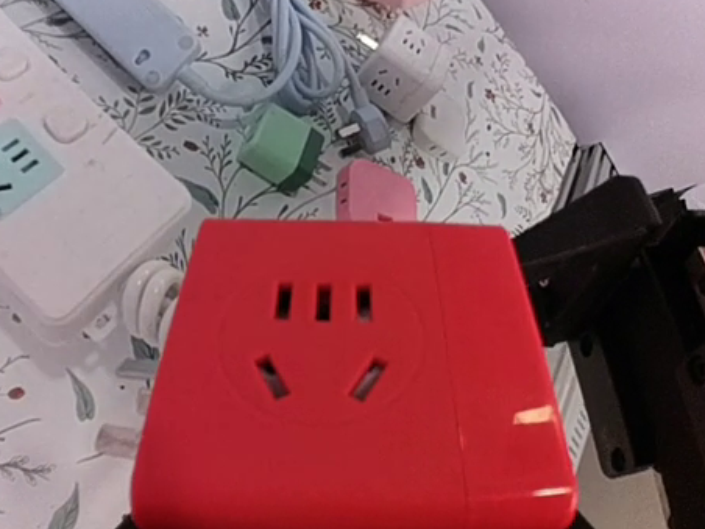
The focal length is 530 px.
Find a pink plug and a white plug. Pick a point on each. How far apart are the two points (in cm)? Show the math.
Pink plug: pixel (373, 194), depth ≈ 37.9 cm
White plug: pixel (404, 72), depth ≈ 39.0 cm
Gap across the image ≈ 9.6 cm
Depth gap = 39.0 - 37.9 = 1.1 cm
Total distance = √(gap across the image² + depth gap²) = √(9.6² + 1.1²) = 9.7 cm
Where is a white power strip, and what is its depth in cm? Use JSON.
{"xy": [47, 197], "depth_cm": 17.2}
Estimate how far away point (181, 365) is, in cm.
7.2
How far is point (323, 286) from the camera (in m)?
0.085
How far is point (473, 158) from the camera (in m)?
0.503
